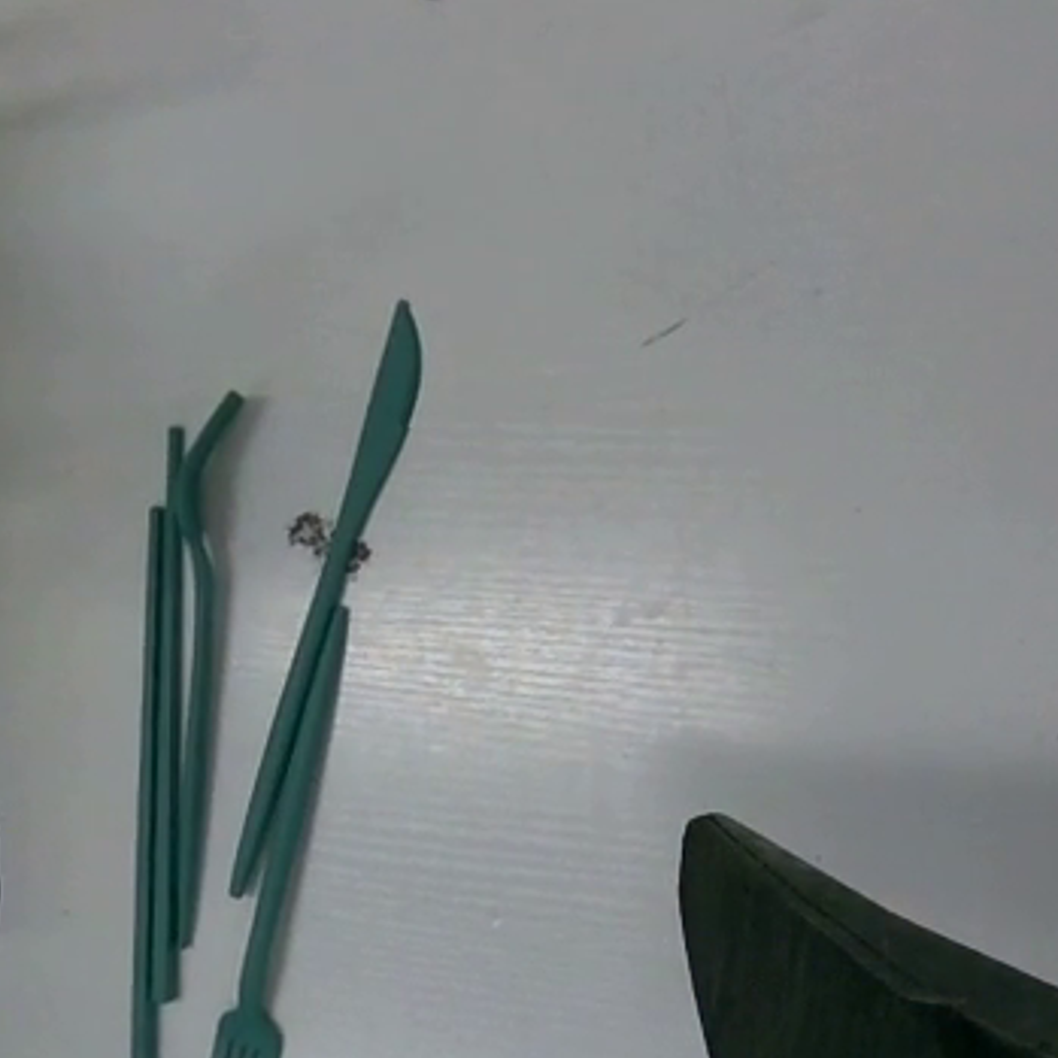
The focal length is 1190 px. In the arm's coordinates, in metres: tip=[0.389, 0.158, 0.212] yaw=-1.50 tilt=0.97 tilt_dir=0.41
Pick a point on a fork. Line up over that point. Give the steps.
Fork: pixel (247, 1050)
Where the gripper would land: (677, 772)
Gap right in the image ≈ -0.135 m
Gap up in the image ≈ -0.092 m
Image right, in the arm's axes = (cos(yaw), sin(yaw)) = (cos(-1.50), sin(-1.50)) = (0.071, -0.997)
Image up, in the arm's axes = (-sin(yaw), cos(yaw)) = (0.997, 0.071)
Move = gap right × image right + gap up × image up = -0.135 × (0.071, -0.997) + (-0.092) × (0.997, 0.071) = (-0.101, 0.128) m
Target = tip + move = (0.389, 0.158) + (-0.101, 0.128) = (0.288, 0.286) m
Length of the move = √((-0.101)² + 0.128²) = 0.163 m
Lined up before the move (within 0.02 m)? 0.163 ≥ 0.02, so no
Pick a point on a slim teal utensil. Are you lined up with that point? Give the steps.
Slim teal utensil: pixel (395, 392)
Where the gripper would land: (677, 772)
Gap right in the image ≈ -0.081 m
Gap up in the image ≈ 0.111 m
Image right, in the arm's axes = (cos(yaw), sin(yaw)) = (cos(-1.50), sin(-1.50)) = (0.071, -0.997)
Image up, in the arm's axes = (-sin(yaw), cos(yaw)) = (0.997, 0.071)
Move = gap right × image right + gap up × image up = -0.081 × (0.071, -0.997) + 0.111 × (0.997, 0.071) = (0.105, 0.089) m
Target = tip + move = (0.389, 0.158) + (0.105, 0.089) = (0.494, 0.247) m
Length of the move = √(0.105² + 0.089²) = 0.138 m
Lined up (within 0.02 m)? 0.138 ≥ 0.02, so no
